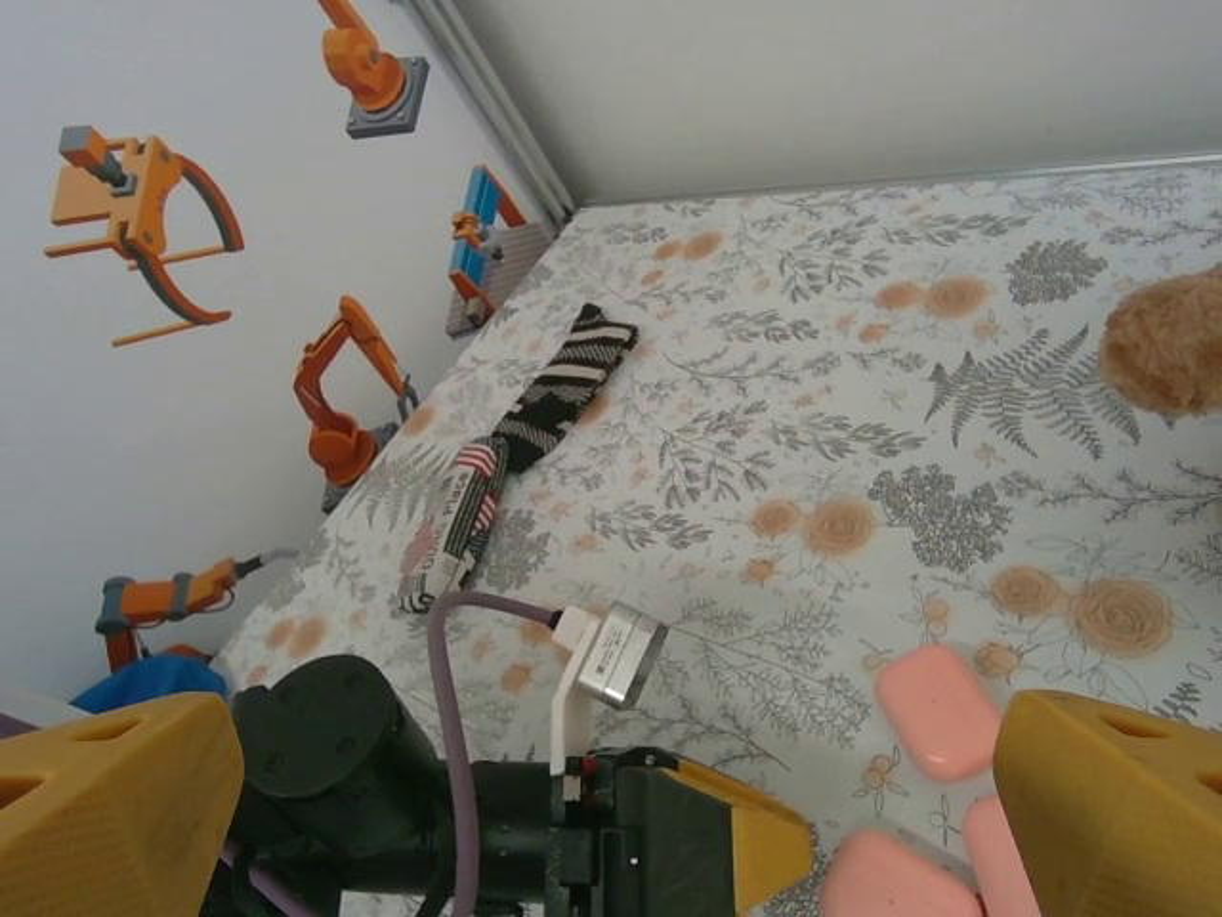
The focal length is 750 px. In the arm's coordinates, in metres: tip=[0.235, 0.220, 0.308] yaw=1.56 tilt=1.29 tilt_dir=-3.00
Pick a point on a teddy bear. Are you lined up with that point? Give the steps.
Teddy bear: at (1159, 348)
Spot straight below the gripper: below the image
Offset right in the image ~ 0.153 m
Offset up in the image ~ 0.204 m
Image right, in the arm's axes = (cos(yaw), sin(yaw)) = (cos(1.56), sin(1.56)) = (0.011, 1.000)
Image up, in the arm's axes = (-sin(yaw), cos(yaw)) = (-1.000, 0.011)
Move = offset right * image right + offset up * image up = 0.153 * (0.011, 1.000) + 0.204 * (-1.000, 0.011) = (-0.202, 0.155) m
Target = tip + move = (0.235, 0.220) + (-0.202, 0.155) = (0.033, 0.375) m
Length of the move = sqrt((-0.202)**2 + 0.155**2) = 0.255 m
Lined up (within 0.02 m)? 0.255 >= 0.02, so no
